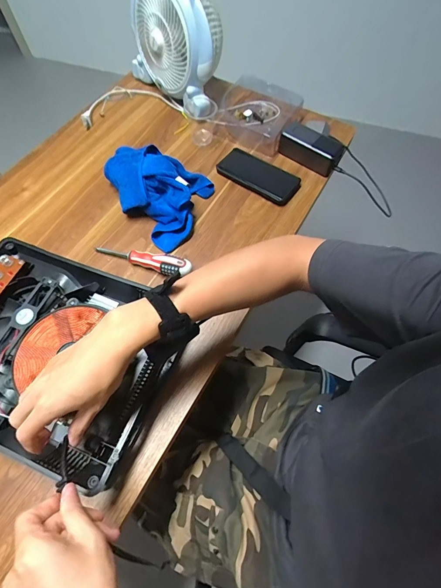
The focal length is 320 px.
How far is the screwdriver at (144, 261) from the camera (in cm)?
56.0
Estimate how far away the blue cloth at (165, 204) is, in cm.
62.2
